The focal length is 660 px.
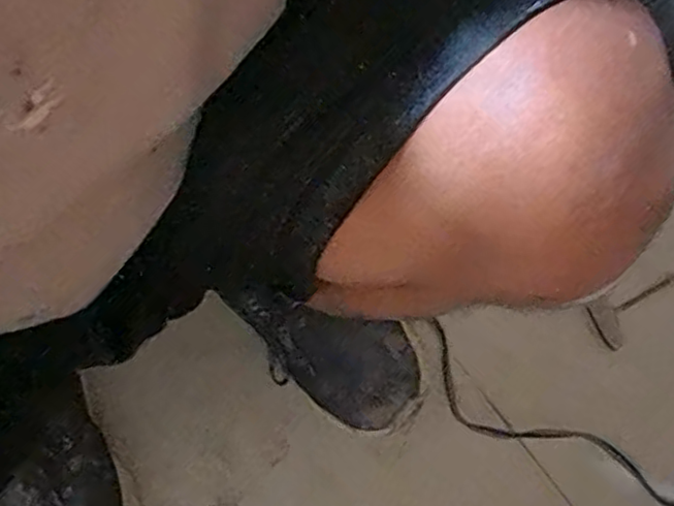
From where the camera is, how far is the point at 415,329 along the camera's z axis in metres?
0.61

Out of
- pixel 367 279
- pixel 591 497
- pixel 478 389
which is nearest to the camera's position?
pixel 367 279

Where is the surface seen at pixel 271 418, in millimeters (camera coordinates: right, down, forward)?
(-58, 154, 620)

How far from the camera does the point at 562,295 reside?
26.9cm

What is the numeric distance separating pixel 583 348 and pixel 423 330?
15.6cm

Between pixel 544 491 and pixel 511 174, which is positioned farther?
pixel 544 491

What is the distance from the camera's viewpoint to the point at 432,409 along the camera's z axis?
609mm

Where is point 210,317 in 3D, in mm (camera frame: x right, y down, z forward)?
(-115, 61, 633)

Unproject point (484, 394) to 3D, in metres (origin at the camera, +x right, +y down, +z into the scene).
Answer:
(0.141, 0.135, 0.613)

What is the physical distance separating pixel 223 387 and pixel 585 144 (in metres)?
0.48

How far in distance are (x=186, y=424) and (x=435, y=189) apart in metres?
0.44

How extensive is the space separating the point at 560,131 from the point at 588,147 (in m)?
0.01

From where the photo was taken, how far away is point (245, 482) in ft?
1.99

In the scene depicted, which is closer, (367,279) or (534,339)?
(367,279)

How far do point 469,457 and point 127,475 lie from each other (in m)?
0.30

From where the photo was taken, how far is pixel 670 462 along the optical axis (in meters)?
0.55

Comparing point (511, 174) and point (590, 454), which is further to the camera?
point (590, 454)

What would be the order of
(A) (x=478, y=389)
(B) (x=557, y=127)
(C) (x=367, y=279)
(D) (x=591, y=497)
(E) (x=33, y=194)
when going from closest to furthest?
(B) (x=557, y=127), (E) (x=33, y=194), (C) (x=367, y=279), (D) (x=591, y=497), (A) (x=478, y=389)

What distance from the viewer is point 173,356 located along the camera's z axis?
62.4 centimetres

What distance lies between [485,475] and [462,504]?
0.03m

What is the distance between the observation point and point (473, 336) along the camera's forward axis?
0.63 meters

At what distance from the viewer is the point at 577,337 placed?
2.008 ft

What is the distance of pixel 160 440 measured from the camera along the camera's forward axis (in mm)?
608
